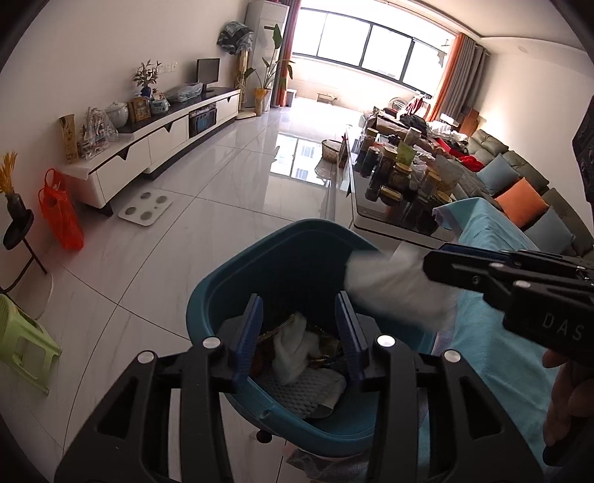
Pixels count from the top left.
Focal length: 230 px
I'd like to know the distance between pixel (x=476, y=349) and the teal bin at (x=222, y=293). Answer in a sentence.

The distance from pixel (x=476, y=349) to the teal bin at (x=222, y=293) is 0.7 feet.

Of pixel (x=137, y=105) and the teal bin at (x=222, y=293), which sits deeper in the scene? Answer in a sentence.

Comparing pixel (x=137, y=105) with the teal bin at (x=222, y=293), the object at greater depth is pixel (x=137, y=105).

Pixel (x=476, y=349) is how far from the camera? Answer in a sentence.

Along the camera's viewing axis, pixel (x=476, y=349) is 0.4 feet out.

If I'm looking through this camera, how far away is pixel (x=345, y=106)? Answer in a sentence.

The picture puts pixel (x=345, y=106) at a depth of 13.7 feet.

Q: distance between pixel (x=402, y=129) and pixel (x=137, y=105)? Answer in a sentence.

As the crow flies, pixel (x=402, y=129) to pixel (x=137, y=105) is 7.8 feet.

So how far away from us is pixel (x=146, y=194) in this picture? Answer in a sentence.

From the viewpoint of this photo, pixel (x=146, y=194) is 3.9 feet away.

